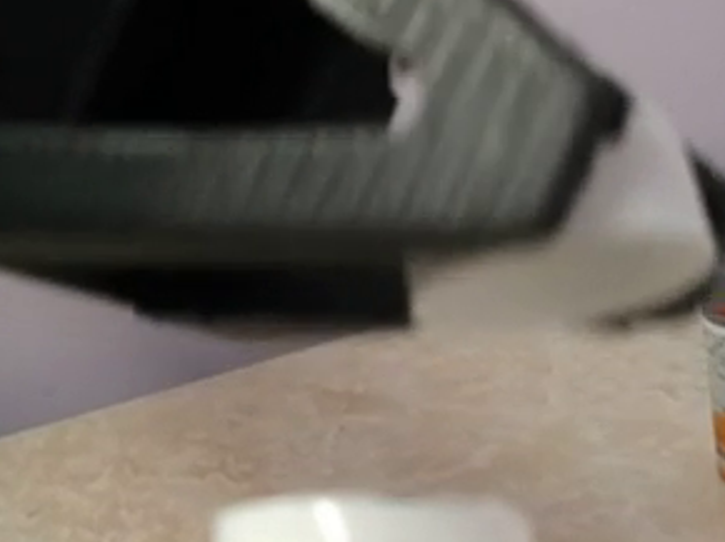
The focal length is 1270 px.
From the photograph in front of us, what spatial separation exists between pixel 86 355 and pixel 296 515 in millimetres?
745

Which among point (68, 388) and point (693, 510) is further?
point (68, 388)

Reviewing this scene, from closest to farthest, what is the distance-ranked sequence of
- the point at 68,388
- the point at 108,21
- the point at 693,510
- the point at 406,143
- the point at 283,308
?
the point at 406,143
the point at 108,21
the point at 283,308
the point at 693,510
the point at 68,388

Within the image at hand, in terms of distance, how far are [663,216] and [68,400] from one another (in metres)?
0.74

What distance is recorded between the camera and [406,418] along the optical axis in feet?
2.29

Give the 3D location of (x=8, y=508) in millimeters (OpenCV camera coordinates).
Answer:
(-191, 129, 674)

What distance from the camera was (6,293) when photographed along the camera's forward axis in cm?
78.7

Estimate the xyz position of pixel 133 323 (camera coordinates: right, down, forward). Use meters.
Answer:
(-0.148, 0.034, 0.821)

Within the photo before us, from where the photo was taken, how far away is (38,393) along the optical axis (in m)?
0.81

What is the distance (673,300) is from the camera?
0.388ft

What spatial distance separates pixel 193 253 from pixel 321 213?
0.02m

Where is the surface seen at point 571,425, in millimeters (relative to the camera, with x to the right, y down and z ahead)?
(108, 80, 655)

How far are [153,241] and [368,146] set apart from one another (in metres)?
0.02

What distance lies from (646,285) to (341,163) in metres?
0.03

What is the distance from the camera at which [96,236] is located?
0.12 metres

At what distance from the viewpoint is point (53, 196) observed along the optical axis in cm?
11.6

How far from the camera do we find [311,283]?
0.15 metres

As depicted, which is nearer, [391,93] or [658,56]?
[391,93]

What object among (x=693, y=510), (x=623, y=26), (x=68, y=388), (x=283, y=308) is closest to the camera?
(x=283, y=308)

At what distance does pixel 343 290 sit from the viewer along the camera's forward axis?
15.2cm

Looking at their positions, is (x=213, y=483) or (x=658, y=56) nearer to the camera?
(x=213, y=483)

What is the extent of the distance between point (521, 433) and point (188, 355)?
0.881 feet

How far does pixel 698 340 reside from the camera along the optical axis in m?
0.72
